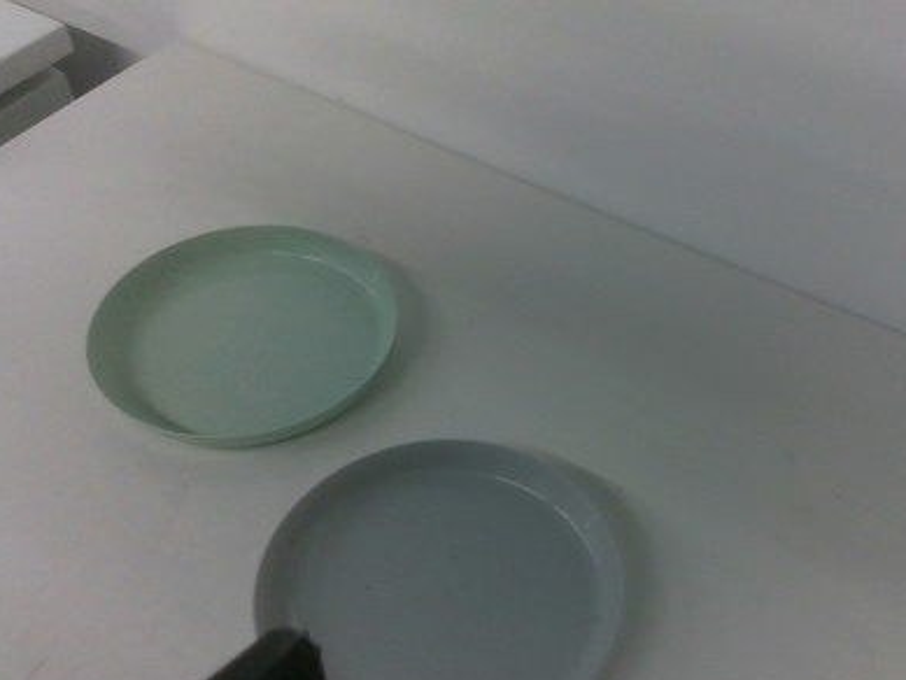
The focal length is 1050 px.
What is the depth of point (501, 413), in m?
0.651
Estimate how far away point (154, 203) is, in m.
0.767
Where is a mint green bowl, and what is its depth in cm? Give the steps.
Location: (245, 324)
Opposite edges: (89, 336), (394, 336)
Size in the image = 394 - 89 = 305 px
Actual size ≈ 18.3 cm
Depth = focal length · actual size / size in the image = 1050 · 18.3 / 305 = 63.0 cm
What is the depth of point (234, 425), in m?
0.618
